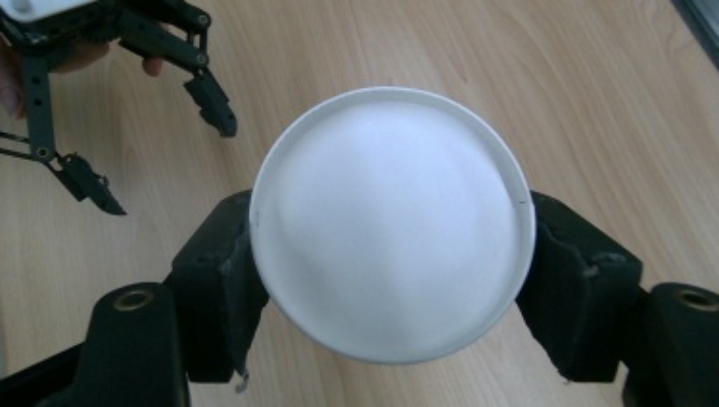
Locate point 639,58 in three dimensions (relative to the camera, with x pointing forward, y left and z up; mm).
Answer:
(340, -228, 118)

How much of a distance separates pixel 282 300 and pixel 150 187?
0.301 metres

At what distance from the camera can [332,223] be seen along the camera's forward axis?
3.21 inches

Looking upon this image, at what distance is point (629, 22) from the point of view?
0.348m

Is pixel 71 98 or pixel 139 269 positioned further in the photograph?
pixel 71 98

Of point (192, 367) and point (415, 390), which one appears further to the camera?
point (415, 390)

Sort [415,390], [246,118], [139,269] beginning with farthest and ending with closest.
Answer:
[246,118], [139,269], [415,390]

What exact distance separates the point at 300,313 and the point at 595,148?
12.52 inches

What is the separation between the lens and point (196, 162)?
1.105 feet

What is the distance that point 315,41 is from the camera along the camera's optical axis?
359 millimetres

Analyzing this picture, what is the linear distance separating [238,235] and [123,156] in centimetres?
32.0

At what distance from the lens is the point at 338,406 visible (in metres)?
0.287

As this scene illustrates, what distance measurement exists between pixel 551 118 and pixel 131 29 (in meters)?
0.296

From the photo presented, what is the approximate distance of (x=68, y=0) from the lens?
14.9 centimetres

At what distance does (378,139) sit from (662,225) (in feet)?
1.022

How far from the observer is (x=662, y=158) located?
1.043 feet

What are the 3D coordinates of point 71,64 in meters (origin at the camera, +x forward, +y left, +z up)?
(0.246, 0.175, 0.085)

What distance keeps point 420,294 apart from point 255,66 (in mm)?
325

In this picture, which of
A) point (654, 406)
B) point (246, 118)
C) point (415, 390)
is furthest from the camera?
point (246, 118)

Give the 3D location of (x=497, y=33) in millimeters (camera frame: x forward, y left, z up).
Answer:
(352, -117, 144)

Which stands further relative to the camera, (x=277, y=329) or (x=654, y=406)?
(x=277, y=329)

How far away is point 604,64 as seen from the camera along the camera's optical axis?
1.115 feet

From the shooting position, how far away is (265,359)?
0.297 meters
